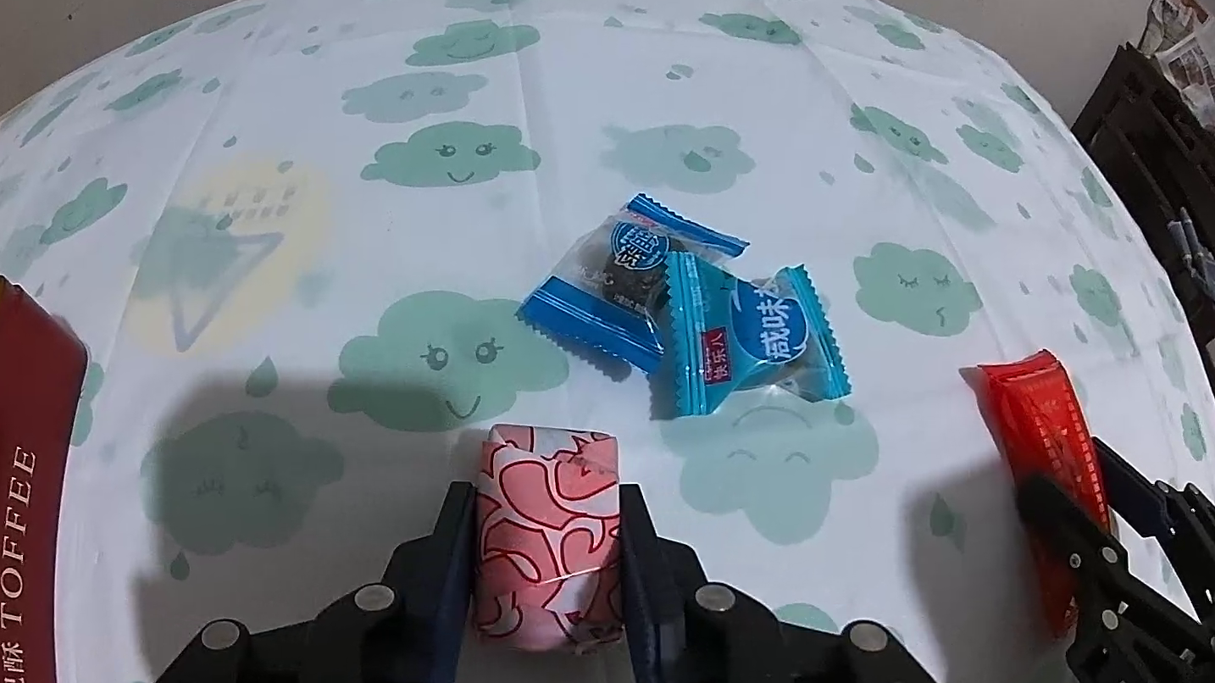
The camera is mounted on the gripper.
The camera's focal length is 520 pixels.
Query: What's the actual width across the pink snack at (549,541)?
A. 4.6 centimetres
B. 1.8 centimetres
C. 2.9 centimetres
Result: C. 2.9 centimetres
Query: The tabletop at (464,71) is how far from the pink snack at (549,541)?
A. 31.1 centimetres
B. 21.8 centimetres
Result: B. 21.8 centimetres
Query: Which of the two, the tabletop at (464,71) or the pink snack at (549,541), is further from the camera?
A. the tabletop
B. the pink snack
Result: A. the tabletop
